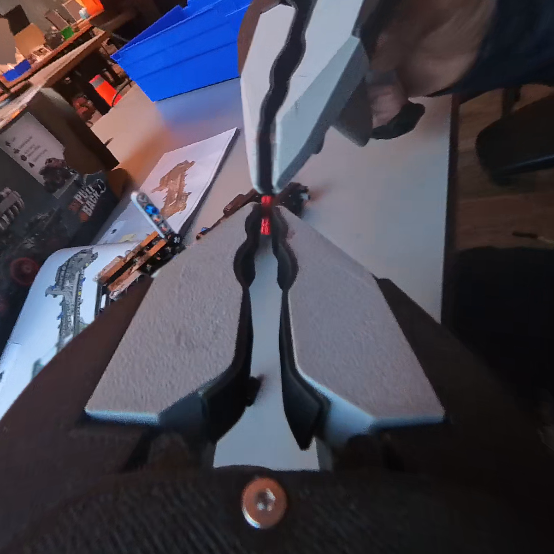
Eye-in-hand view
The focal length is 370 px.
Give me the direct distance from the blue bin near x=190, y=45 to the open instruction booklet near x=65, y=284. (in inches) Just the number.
16.5
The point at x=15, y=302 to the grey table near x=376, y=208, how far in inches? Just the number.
13.4
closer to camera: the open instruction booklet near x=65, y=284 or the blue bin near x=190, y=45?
open instruction booklet
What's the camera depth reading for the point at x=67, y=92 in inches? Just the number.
73.2
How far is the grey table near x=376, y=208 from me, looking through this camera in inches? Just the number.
10.0
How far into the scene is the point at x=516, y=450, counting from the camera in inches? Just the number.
2.5
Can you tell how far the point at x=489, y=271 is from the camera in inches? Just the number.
14.3
